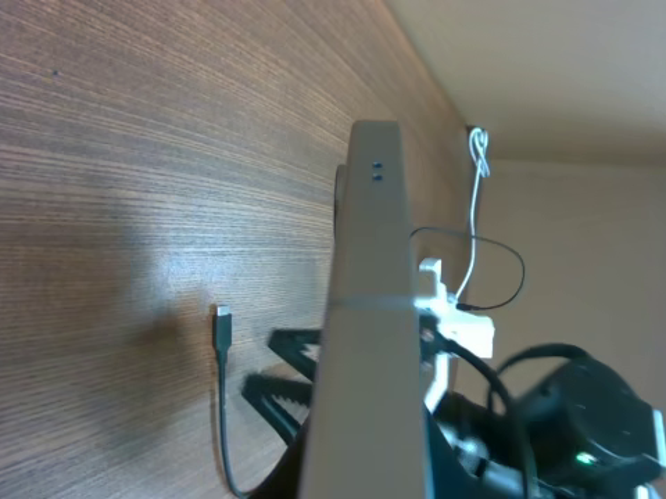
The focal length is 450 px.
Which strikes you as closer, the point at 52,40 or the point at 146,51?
the point at 52,40

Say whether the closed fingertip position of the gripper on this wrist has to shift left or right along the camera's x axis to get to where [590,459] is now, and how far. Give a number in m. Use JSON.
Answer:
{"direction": "right", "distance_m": 0.120}

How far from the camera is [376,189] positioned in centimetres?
11.0

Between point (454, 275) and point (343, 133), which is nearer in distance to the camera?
point (343, 133)

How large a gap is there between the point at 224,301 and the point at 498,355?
0.908 m

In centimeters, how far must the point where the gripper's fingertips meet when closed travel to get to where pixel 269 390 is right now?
19.1

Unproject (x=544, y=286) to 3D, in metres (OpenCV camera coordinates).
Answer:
(0.495, 0.086, 1.009)

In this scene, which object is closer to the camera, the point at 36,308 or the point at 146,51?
the point at 36,308

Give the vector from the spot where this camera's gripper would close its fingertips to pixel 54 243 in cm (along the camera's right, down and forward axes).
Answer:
(-13.1, -3.7, 11.5)

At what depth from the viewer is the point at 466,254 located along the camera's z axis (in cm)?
100.8

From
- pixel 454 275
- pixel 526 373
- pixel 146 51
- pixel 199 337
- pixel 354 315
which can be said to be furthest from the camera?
pixel 454 275

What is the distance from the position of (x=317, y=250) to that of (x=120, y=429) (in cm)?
21.2

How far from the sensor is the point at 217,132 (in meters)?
0.286

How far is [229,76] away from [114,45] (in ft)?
0.259

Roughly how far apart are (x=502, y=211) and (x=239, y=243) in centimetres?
88.3

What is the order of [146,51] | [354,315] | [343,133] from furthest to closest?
[343,133], [146,51], [354,315]

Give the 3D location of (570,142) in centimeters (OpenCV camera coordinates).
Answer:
(47.3, -21.4, 85.1)

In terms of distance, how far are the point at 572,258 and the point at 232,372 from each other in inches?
35.63

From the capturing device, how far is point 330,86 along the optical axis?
1.310ft

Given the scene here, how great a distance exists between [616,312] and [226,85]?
98.6 centimetres

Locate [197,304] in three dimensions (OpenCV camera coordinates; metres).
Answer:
(-0.084, 0.034, 0.290)

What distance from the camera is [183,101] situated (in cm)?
26.1

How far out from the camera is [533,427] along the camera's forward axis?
0.770 ft

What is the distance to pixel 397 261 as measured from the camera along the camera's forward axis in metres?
0.091

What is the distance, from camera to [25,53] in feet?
0.626

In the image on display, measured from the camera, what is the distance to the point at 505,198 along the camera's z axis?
1.056 m

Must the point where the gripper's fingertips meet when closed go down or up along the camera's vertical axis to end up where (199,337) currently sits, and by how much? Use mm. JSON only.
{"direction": "down", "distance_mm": 22}
